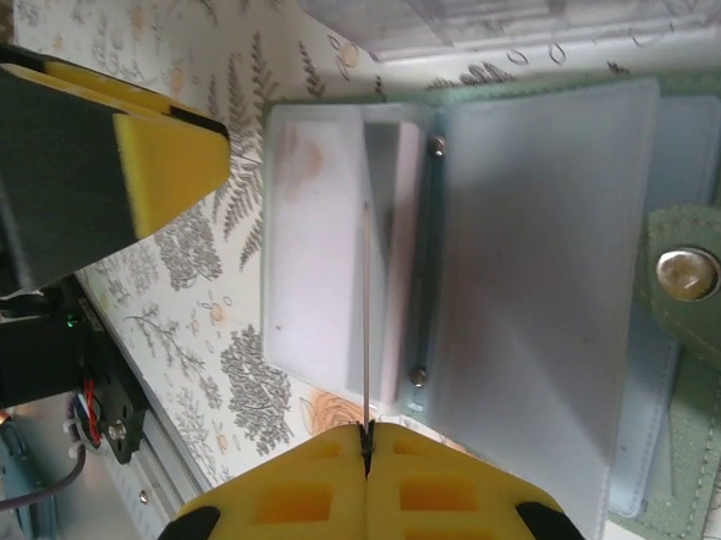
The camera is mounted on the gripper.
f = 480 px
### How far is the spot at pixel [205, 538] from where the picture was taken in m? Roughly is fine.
0.06 m

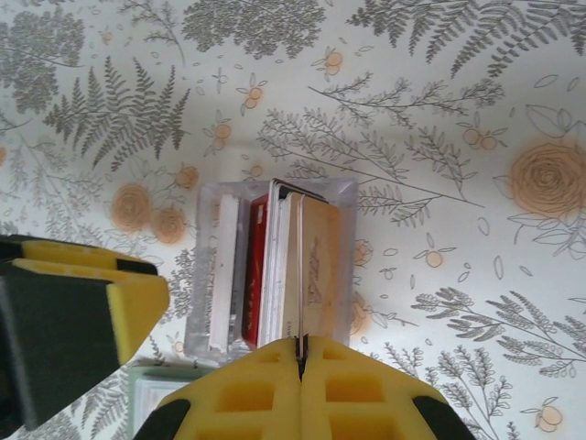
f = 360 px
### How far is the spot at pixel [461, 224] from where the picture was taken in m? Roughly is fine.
0.21 m

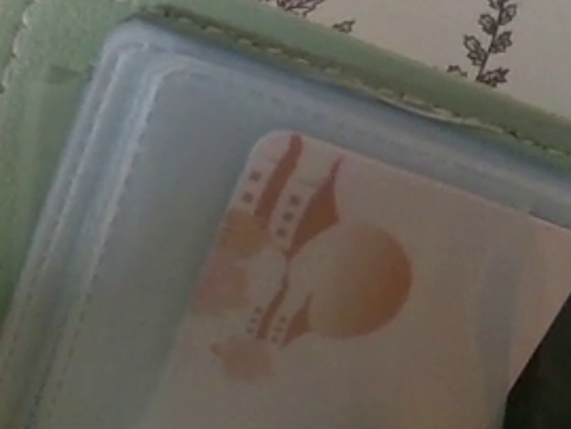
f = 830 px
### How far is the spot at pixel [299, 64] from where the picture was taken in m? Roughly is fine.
0.08 m

